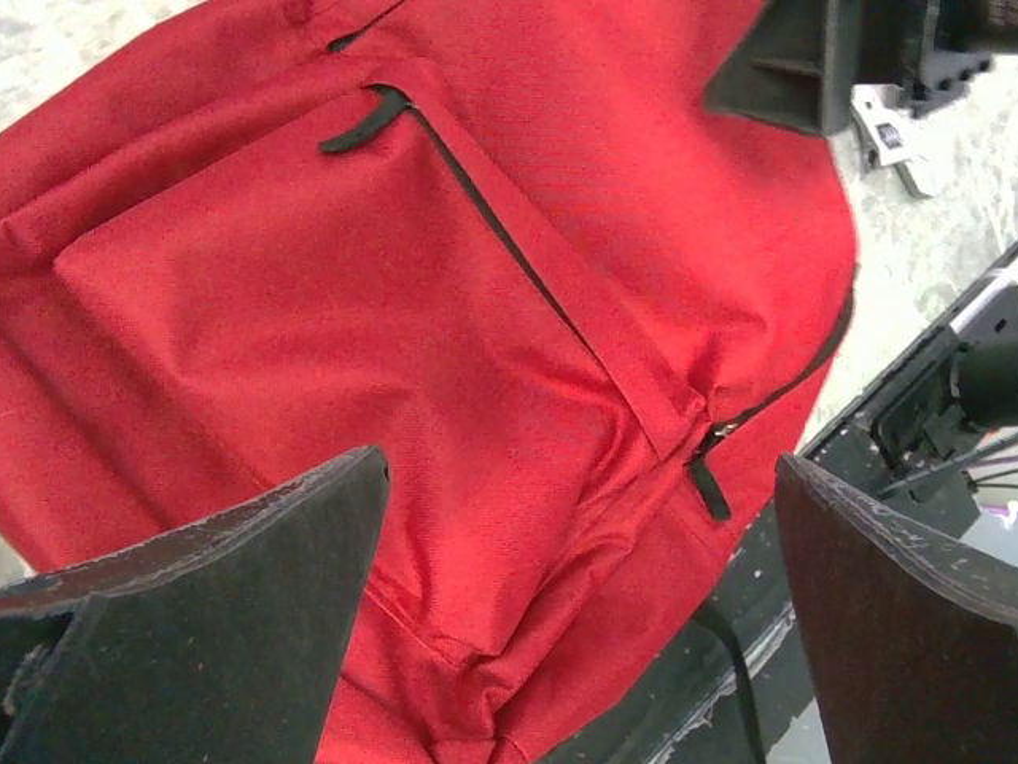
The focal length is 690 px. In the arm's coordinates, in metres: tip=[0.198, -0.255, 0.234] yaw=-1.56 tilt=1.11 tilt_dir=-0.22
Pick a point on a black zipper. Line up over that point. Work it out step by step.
Black zipper: at (708, 486)
Going straight down, the gripper lands at: (432, 484)
Offset right in the image ≈ 0.153 m
Offset up in the image ≈ 0.003 m
Image right, in the arm's axes = (cos(yaw), sin(yaw)) = (cos(-1.56), sin(-1.56)) = (0.011, -1.000)
Image up, in the arm's axes = (-sin(yaw), cos(yaw)) = (1.000, 0.011)
Move = offset right * image right + offset up * image up = 0.153 * (0.011, -1.000) + 0.003 * (1.000, 0.011) = (0.005, -0.153) m
New position = tip + move = (0.198, -0.255) + (0.005, -0.153) = (0.203, -0.408) m
Length of the move = sqrt(0.005^2 + (-0.153)^2) = 0.153 m
Already lined up (within 0.02 m)? 0.153 >= 0.02, so no
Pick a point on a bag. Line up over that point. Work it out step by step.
Bag: at (395, 223)
Going straight down, the gripper lands at: (432, 484)
Offset right in the image ≈ -0.023 m
Offset up in the image ≈ 0.112 m
Image right, in the arm's axes = (cos(yaw), sin(yaw)) = (cos(-1.56), sin(-1.56)) = (0.011, -1.000)
Image up, in the arm's axes = (-sin(yaw), cos(yaw)) = (1.000, 0.011)
Move = offset right * image right + offset up * image up = -0.023 * (0.011, -1.000) + 0.112 * (1.000, 0.011) = (0.112, 0.024) m
New position = tip + move = (0.198, -0.255) + (0.112, 0.024) = (0.310, -0.231) m
Length of the move = sqrt(0.112^2 + 0.024^2) = 0.115 m
Already lined up (within 0.02 m)? 0.115 >= 0.02, so no
